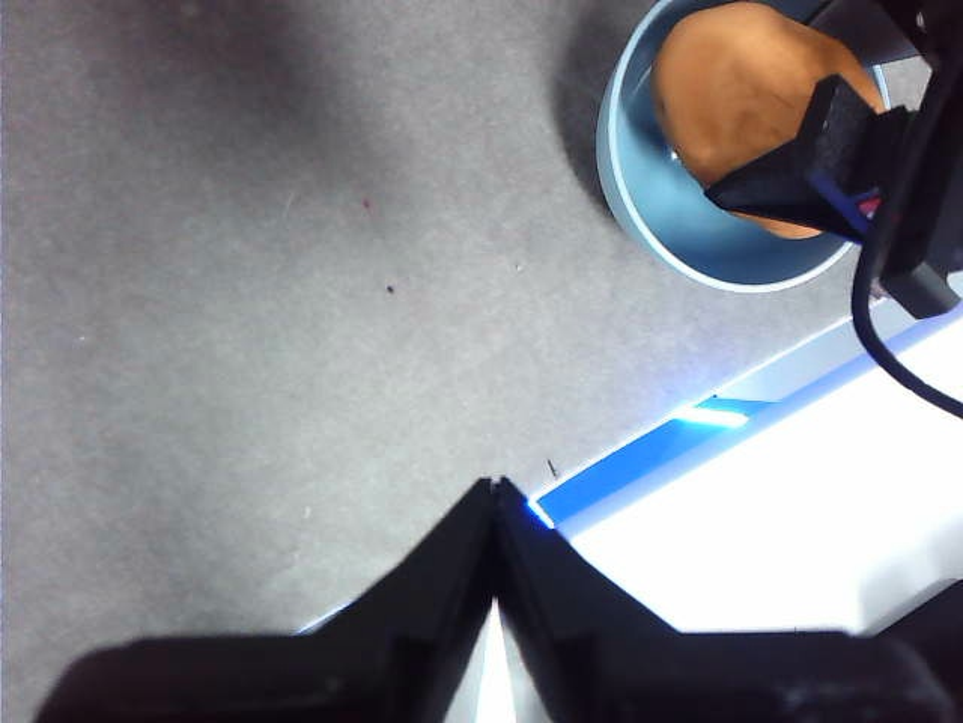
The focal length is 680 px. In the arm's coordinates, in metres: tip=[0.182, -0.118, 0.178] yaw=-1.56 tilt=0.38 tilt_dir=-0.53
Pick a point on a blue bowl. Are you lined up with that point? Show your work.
Blue bowl: at (719, 249)
Where the gripper would land: (414, 420)
Error right in the picture ≈ 0.132 m
Error up in the picture ≈ 0.073 m
Picture right, in the arm's axes = (cos(yaw), sin(yaw)) = (cos(-1.56), sin(-1.56)) = (0.011, -1.000)
Picture up, in the arm's axes = (-sin(yaw), cos(yaw)) = (1.000, 0.011)
Move = error right · picture right + error up · picture up = 0.132 · (0.011, -1.000) + 0.073 · (1.000, 0.011) = (0.074, -0.131) m
New position = tip + move = (0.182, -0.118) + (0.074, -0.131) = (0.256, -0.249) m
Distance to move = √(0.074² + (-0.131)²) = 0.150 m
Lined up (within 0.02 m)? 0.150 ≥ 0.02, so no
